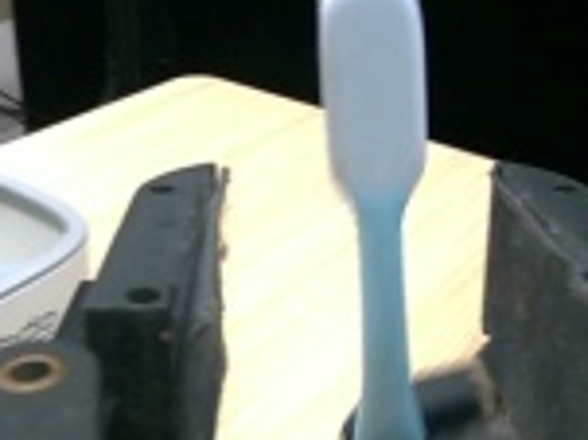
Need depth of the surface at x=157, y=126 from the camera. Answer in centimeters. Its depth is about 57.9 cm.
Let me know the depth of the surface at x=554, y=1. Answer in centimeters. Roughly 83.1 cm from the viewpoint.
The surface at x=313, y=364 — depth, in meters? 0.372 m from the camera.
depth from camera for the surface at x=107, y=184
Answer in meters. Around 0.506 m.
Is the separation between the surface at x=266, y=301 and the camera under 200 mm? no
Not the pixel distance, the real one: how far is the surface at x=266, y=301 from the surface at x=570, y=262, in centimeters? Somewhere around 33.1 cm.
